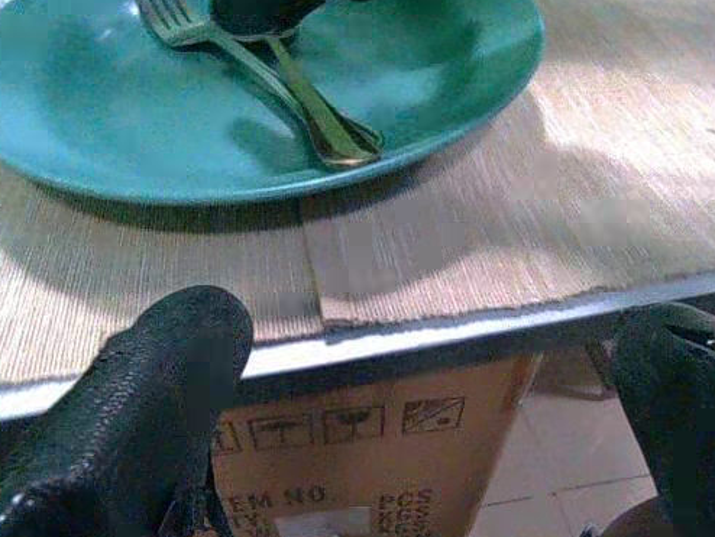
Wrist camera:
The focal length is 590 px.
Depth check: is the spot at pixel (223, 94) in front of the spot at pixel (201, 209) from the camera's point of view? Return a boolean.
false
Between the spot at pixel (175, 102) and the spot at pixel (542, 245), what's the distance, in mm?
166
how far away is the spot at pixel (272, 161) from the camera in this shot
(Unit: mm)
230
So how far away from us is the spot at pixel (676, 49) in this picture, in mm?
287
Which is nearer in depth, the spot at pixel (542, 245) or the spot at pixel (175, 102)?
spot at pixel (542, 245)
